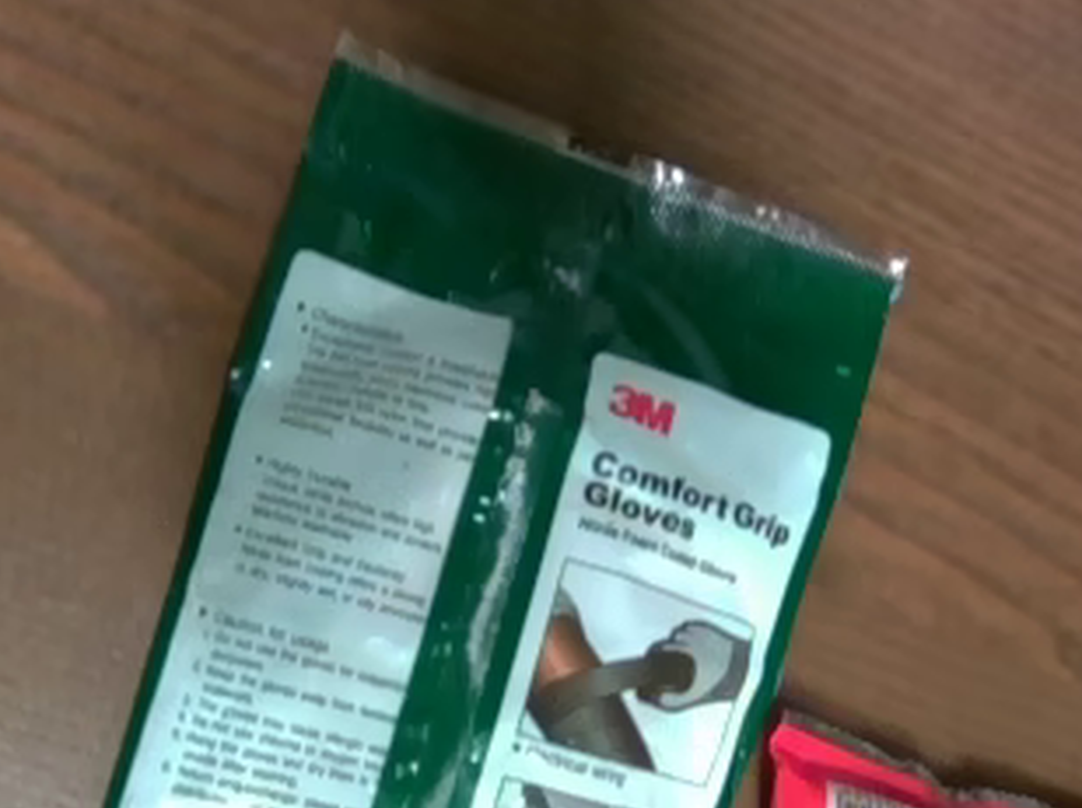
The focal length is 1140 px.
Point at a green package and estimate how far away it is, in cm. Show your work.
Pixel: (548, 379)
Edge pixels: (165, 604), (740, 771)
Apparent size = sqrt((740 - 165)**2 + (771 - 604)**2) = 599 px
Physical size ~ 13.1 cm
Depth = focal length * physical size / apparent size = 1140 * 13.1 / 599 = 24.9 cm
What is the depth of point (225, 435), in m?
0.239
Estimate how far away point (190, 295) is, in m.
0.248
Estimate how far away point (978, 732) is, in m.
0.278
